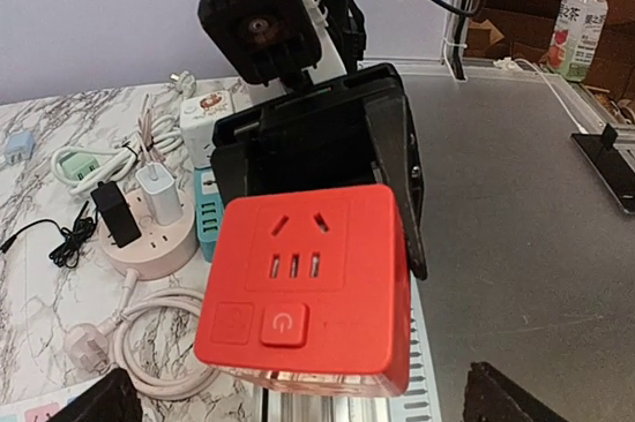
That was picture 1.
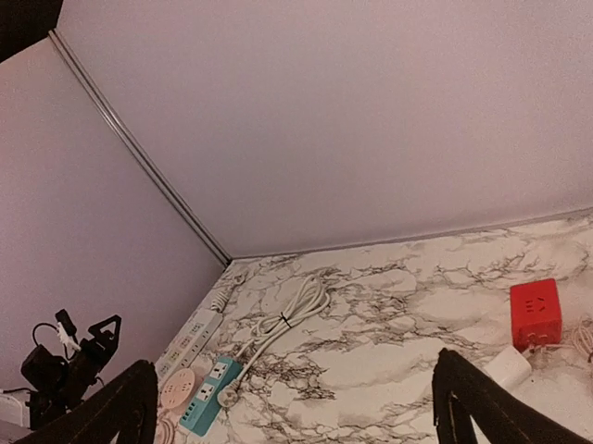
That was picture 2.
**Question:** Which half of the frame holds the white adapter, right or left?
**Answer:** right

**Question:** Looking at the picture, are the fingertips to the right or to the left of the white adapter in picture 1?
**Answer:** right

